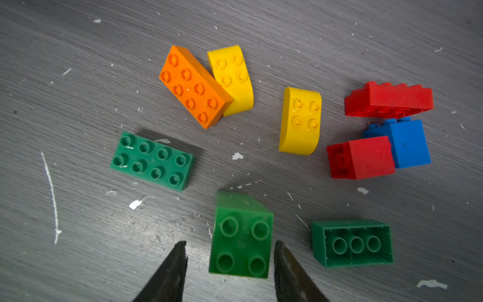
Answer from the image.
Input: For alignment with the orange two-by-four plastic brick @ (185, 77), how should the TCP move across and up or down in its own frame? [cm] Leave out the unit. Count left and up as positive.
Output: 4.2, 7.7
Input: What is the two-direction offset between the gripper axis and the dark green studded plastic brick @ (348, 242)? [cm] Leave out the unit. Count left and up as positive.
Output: -10.1, -4.4
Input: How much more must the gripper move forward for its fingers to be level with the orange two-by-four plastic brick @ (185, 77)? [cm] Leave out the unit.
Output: 9.3
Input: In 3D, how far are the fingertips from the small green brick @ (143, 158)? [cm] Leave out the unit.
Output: 10.2
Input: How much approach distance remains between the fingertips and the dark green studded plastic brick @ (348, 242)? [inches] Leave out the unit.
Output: 1.5
